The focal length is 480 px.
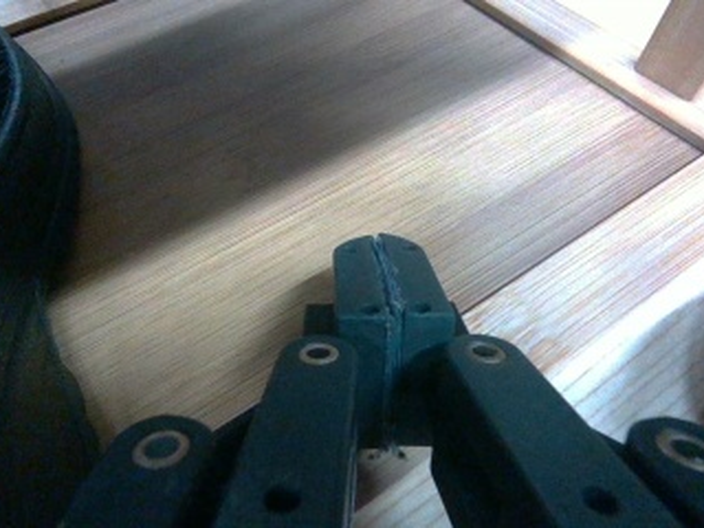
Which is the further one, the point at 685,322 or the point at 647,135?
the point at 647,135

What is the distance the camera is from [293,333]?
0.114 metres

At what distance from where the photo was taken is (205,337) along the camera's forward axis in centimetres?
11.4

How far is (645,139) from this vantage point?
5.64 inches

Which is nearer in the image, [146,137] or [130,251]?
[130,251]

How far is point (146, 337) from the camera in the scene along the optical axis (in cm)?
11.4

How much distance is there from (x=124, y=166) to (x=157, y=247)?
0.115 ft

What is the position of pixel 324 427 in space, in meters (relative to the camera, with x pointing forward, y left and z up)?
(0.056, 0.003, -0.019)

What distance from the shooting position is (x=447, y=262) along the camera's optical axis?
0.123 metres

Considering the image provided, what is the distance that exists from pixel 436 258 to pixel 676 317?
0.057 metres

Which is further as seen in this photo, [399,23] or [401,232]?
[399,23]

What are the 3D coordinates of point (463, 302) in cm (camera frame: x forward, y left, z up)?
(11.8, -2.7, -0.9)

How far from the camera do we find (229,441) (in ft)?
0.196

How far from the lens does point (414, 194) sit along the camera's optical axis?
0.445 feet

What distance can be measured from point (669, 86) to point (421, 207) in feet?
0.281

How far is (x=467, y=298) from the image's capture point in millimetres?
118

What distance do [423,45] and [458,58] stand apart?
0.55 inches

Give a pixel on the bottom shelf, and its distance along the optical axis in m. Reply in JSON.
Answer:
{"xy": [304, 166], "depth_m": 0.142}
